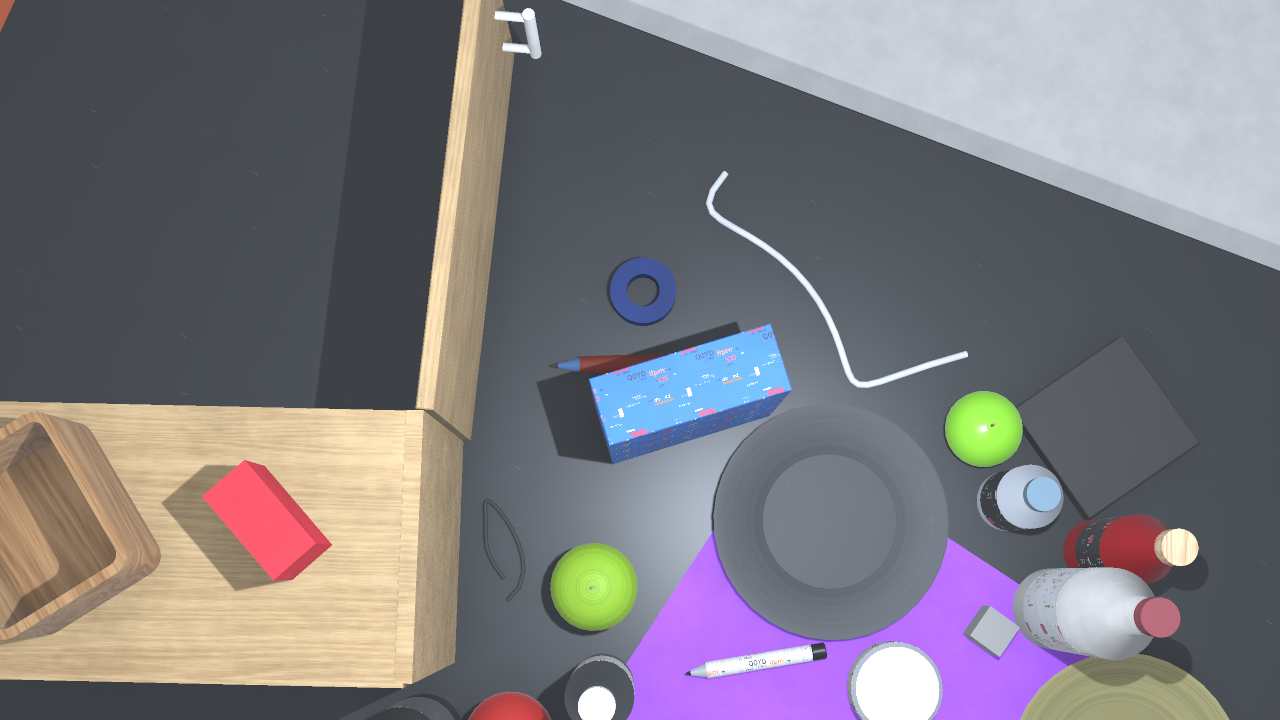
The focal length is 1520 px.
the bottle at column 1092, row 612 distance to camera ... 1.24 m.
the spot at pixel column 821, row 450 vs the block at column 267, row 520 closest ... The block at column 267, row 520.
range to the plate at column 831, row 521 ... 1.46 m.
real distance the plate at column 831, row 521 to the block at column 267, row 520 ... 0.57 m.
